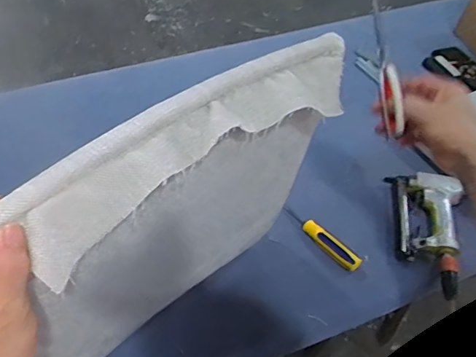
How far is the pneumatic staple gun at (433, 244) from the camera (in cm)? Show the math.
Edge pixels: (429, 173), (448, 301)
Physical size across the view ≈ 22.8 cm
Size in the image = √((448 - 429)² + (301 - 173)²) = 129 px
Focal length ≈ 450 px
Depth = focal length · physical size / size in the image = 450 · 22.8 / 129 = 79.5 cm
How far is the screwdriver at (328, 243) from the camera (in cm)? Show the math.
Edge pixels: (284, 208), (359, 268)
Physical size across the view ≈ 16.8 cm
Size in the image = √((359 - 284)² + (268 - 208)²) = 96 px
Depth = focal length · physical size / size in the image = 450 · 16.8 / 96 = 78.8 cm
